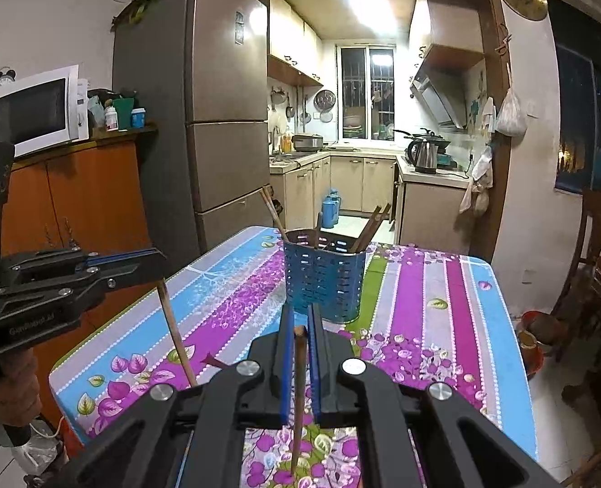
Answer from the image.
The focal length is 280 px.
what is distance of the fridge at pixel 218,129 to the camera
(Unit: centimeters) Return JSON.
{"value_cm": 103.0}

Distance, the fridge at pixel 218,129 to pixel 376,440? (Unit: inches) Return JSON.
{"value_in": 45.7}

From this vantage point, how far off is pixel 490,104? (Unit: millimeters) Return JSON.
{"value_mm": 1157}

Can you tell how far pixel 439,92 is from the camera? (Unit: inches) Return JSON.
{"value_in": 71.9}

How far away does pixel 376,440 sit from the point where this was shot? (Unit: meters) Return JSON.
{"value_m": 0.050}

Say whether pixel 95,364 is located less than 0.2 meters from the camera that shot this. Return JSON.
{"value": false}

